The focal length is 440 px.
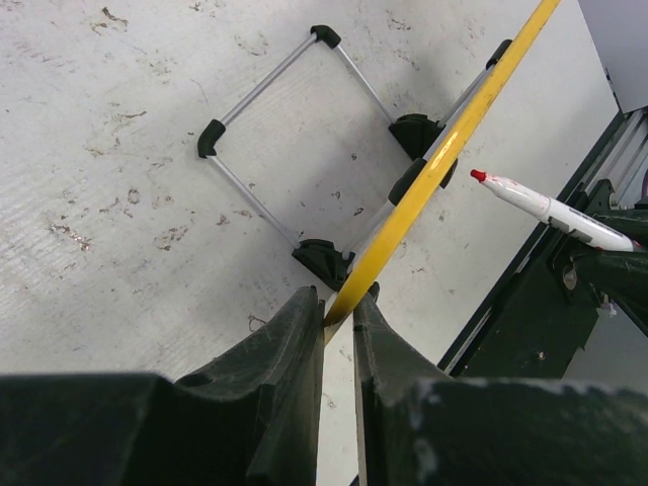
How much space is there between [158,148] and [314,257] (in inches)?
4.83

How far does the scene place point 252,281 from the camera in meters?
0.303

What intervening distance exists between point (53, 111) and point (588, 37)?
67.2 centimetres

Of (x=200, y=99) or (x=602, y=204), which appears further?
(x=602, y=204)

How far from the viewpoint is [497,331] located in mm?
433

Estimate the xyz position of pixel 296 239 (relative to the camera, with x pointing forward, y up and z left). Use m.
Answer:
(0.321, 0.002, 0.020)

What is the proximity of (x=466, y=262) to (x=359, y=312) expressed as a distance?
0.328 metres

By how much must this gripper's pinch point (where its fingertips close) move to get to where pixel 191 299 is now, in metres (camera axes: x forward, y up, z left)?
(0.131, -0.017, 0.087)

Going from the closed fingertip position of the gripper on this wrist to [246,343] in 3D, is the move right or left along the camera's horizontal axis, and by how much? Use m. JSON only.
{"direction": "left", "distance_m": 0.021}

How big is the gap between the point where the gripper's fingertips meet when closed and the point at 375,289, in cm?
20.2

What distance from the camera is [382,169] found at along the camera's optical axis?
37.4 cm

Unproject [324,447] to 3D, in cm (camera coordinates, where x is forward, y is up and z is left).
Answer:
(32.0, -15.0, -0.1)

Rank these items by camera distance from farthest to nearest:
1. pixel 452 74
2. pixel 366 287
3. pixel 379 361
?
pixel 452 74 → pixel 366 287 → pixel 379 361

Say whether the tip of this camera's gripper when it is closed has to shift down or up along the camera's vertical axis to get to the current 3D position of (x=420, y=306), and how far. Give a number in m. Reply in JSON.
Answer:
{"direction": "down", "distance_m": 0.037}

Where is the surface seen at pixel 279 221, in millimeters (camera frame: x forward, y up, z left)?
(318, 15, 31)

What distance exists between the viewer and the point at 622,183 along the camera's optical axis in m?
0.618

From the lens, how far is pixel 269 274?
1.016 ft

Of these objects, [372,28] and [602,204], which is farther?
[602,204]

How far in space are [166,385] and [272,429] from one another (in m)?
0.031

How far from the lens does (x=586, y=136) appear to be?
0.575 metres

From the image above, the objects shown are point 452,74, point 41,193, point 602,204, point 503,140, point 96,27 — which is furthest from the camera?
point 602,204

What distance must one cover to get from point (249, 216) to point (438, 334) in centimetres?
20.5

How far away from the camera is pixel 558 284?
49.7cm

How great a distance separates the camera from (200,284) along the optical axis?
28.4 centimetres

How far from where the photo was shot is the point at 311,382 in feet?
0.375

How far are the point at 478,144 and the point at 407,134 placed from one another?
0.364 feet

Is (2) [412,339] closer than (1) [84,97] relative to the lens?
No
